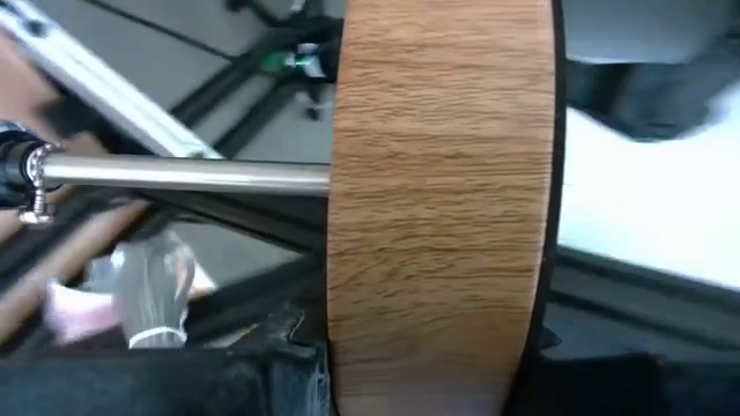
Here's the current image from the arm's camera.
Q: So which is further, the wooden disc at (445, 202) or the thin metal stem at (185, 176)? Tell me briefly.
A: The thin metal stem is further away.
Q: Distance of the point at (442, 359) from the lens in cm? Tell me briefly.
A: The depth is 6.8 centimetres.
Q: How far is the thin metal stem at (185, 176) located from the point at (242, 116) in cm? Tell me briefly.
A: They're about 30.4 centimetres apart.
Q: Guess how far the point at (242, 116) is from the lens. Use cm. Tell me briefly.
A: Maybe 41.1 centimetres.
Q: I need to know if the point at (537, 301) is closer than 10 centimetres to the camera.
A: yes
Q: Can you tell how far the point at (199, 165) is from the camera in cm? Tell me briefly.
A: 13.2 centimetres.
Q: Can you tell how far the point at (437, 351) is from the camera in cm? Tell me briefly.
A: Somewhere near 6.7 centimetres.
